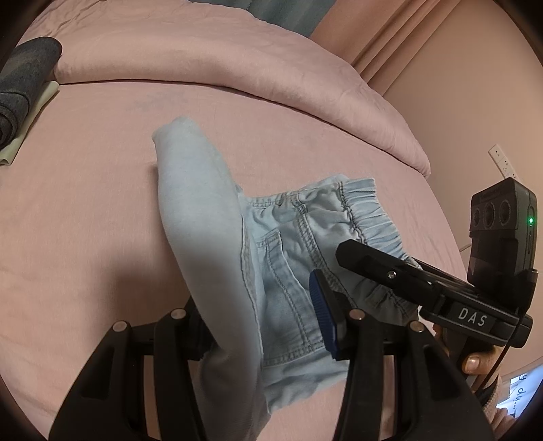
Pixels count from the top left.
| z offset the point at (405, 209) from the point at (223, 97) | 3.9 in |
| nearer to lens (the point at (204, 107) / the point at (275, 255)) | the point at (275, 255) |
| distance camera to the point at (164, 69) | 8.1 in |
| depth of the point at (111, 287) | 4.2 in |
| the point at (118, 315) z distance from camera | 4.0 in |
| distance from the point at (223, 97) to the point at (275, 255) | 9.6 in |
